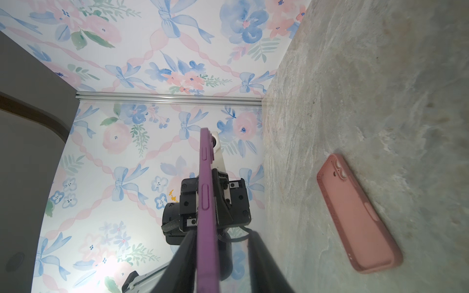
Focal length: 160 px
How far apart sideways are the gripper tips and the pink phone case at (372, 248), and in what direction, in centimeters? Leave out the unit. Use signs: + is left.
-19.5
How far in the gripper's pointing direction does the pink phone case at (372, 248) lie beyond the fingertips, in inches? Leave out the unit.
2.7
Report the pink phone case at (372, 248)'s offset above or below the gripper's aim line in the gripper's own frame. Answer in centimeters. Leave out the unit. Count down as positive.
11.7
